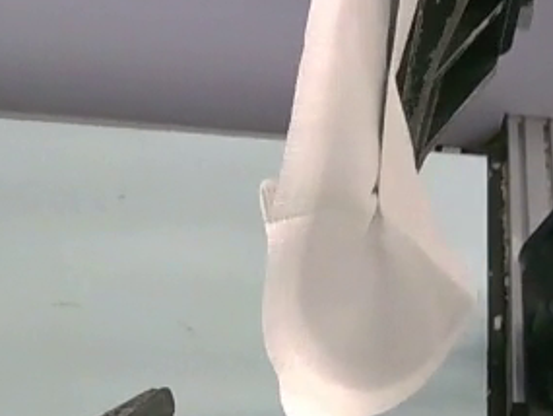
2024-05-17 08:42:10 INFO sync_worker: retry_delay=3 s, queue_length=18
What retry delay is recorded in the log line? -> The recorded retry delay is 3 s.
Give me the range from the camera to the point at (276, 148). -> About 866mm.
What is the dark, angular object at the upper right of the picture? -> A black gripper finger.
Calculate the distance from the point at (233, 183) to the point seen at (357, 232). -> It's about 685mm.
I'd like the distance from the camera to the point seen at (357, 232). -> The camera is 149mm from the point seen at (357, 232).
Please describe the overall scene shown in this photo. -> A soft-looking white item with a small loop on its left edge hangs down through the middle of the view, next to a black gripper part at the upper right. Behind it is a pale blue-green surface, with a greyish-purple area above and a dark and grey vertical frame on the right. The tip of another dark part is visible along the bottom edge.
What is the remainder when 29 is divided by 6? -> Five.
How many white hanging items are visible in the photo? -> One.
